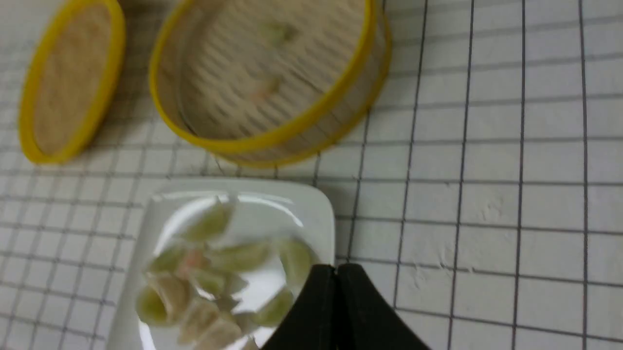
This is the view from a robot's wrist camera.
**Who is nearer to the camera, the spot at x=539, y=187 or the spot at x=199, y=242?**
The spot at x=539, y=187.

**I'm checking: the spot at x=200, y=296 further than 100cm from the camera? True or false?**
False.

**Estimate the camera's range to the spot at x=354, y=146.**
About 44.3cm.

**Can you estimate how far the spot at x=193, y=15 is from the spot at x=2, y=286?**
About 41.8cm.

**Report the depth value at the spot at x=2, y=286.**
About 56.0cm.

